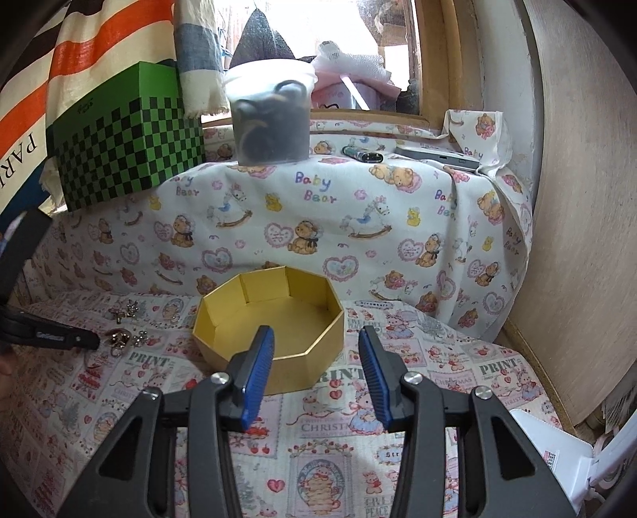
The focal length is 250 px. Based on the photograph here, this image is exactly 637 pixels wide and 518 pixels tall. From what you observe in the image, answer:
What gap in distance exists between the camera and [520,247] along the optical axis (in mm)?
220

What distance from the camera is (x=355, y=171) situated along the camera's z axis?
198mm

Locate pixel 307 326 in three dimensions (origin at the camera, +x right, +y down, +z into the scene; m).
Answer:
(-0.009, 0.054, 0.226)

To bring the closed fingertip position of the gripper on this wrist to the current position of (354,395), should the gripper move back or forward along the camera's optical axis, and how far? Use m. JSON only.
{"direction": "forward", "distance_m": 0.029}

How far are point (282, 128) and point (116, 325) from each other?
291 mm

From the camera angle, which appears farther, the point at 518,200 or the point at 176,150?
the point at 176,150

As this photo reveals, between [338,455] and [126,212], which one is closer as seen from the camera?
[338,455]

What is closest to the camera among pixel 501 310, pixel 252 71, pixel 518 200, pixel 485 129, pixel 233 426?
pixel 233 426

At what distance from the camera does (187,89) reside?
182mm

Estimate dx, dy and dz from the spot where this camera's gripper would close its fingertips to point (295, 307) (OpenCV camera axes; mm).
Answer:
(-24, 3, 121)

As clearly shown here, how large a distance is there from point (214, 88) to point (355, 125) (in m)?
0.180

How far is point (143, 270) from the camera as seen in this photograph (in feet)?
0.851

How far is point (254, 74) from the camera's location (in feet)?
0.531

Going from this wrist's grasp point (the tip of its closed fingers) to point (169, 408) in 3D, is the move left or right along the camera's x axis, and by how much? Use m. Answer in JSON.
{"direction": "left", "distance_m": 0.045}

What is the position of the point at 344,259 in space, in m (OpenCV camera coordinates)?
(0.028, -0.009, 0.248)

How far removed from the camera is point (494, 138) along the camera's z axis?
19.7 cm

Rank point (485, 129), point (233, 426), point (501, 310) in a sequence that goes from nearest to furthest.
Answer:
point (233, 426)
point (485, 129)
point (501, 310)

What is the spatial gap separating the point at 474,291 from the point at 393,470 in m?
0.238

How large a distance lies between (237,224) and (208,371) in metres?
0.141

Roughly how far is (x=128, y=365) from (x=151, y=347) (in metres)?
0.035

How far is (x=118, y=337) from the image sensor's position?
201mm

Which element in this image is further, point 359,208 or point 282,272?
point 282,272

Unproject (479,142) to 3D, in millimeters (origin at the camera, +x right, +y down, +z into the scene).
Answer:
(202, -158, 224)

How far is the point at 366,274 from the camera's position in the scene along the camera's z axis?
256 millimetres

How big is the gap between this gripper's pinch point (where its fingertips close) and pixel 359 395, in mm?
69

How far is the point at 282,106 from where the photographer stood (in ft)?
0.609
